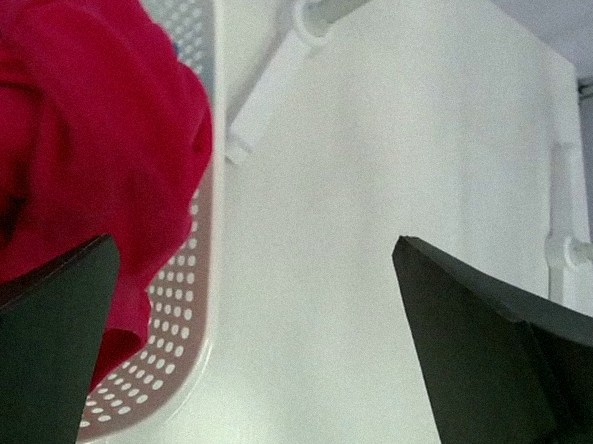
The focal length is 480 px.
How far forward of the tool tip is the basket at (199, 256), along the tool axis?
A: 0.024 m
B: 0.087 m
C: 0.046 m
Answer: B
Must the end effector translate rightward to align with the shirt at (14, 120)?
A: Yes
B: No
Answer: B
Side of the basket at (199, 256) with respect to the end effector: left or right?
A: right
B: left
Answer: B
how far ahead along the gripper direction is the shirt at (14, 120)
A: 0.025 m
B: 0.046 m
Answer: B
